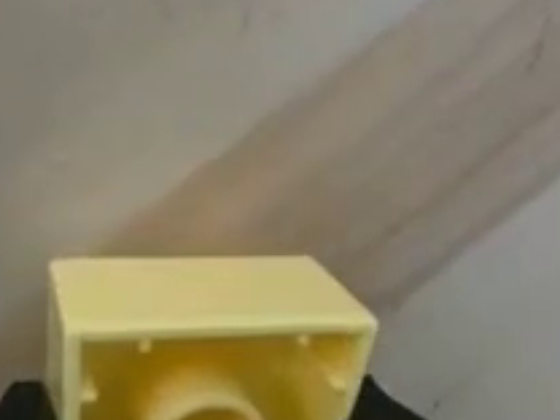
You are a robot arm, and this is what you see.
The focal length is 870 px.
Distance of the pale yellow building block @ (200, 418) from the lens? (in inches) No need to be exact. Use a full sentence.

The estimated depth of the pale yellow building block @ (200, 418) from the camera is 4 inches.

So how far away from us is the spot at pixel (49, 257) in this picture? (in inches) No need to be exact. Use a full sentence.

The distance from the camera to the spot at pixel (49, 257) comes out to 4 inches.

Depth to the spot at pixel (232, 214), please. (in inches) No need to be exact. Use a full sentence.

In camera coordinates, the spot at pixel (232, 214) has a depth of 4 inches.

